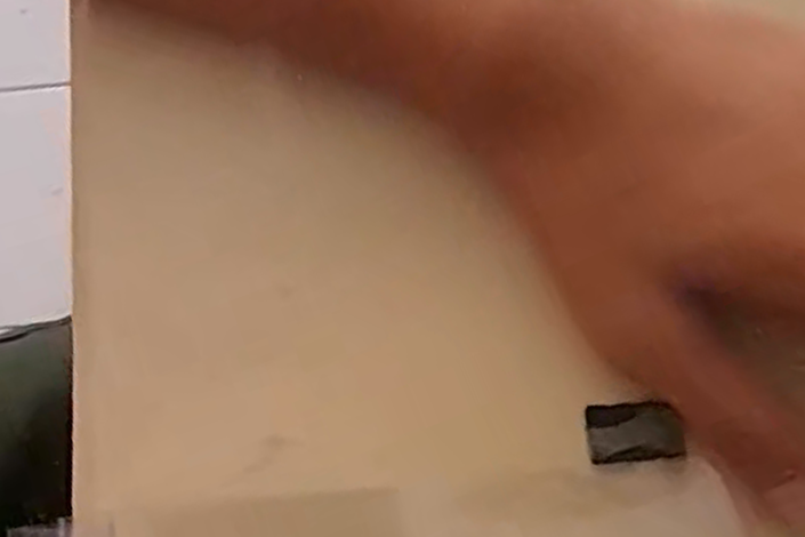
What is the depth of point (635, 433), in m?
0.21
